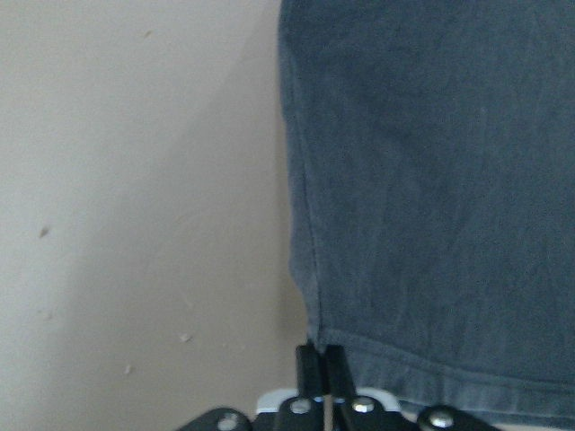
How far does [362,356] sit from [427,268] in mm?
56

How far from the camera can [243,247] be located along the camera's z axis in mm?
212

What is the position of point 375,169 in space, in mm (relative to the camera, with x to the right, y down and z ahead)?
(45, -25, 214)

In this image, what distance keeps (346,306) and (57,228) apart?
142 mm

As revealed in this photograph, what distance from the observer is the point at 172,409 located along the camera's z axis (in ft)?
0.637

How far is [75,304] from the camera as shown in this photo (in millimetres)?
197

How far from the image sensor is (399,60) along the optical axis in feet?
0.778

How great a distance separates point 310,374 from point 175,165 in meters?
0.133

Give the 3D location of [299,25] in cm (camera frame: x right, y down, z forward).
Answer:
(0.6, -10.4, 22.6)

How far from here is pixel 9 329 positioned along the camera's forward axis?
0.628ft

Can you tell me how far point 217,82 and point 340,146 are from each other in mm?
76

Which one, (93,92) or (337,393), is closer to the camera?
(337,393)

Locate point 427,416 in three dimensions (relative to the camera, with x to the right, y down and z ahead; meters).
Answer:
(0.033, 0.047, 0.099)

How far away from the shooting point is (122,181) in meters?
0.210

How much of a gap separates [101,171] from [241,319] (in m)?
0.102

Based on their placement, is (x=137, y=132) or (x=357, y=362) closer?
(x=357, y=362)

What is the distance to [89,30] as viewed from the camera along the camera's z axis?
0.221m

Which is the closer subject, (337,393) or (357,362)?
(337,393)

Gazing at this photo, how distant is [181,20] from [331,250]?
0.152 meters

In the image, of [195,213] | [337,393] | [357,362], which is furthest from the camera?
[195,213]

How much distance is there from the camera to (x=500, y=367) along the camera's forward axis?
0.197 meters

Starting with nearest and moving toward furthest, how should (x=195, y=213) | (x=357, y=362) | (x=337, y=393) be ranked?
1. (x=337, y=393)
2. (x=357, y=362)
3. (x=195, y=213)

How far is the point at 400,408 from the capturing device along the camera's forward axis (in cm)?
18.0
